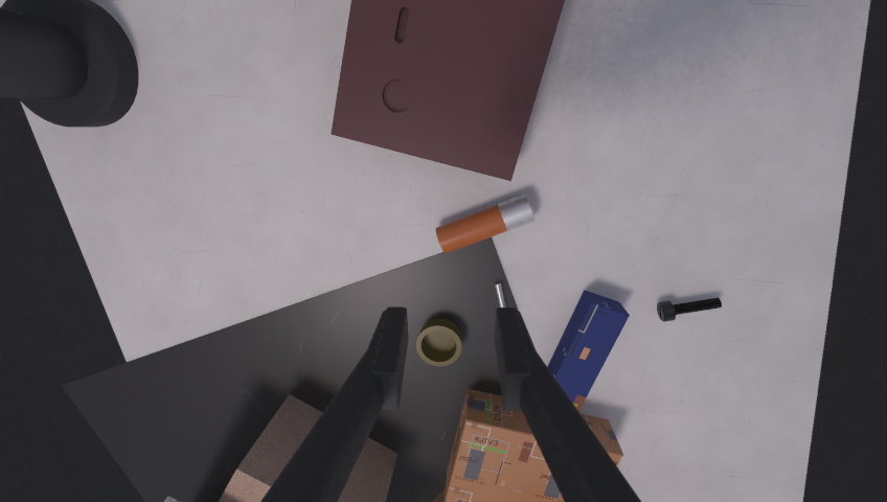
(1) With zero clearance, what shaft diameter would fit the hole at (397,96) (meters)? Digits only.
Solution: 0.019
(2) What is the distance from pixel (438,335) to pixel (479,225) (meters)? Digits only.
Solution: 0.104
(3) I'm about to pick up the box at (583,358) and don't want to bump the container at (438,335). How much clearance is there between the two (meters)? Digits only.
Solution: 0.074
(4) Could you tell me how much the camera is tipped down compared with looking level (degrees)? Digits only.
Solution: 72
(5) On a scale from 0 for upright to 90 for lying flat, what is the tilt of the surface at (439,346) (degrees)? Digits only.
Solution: 88
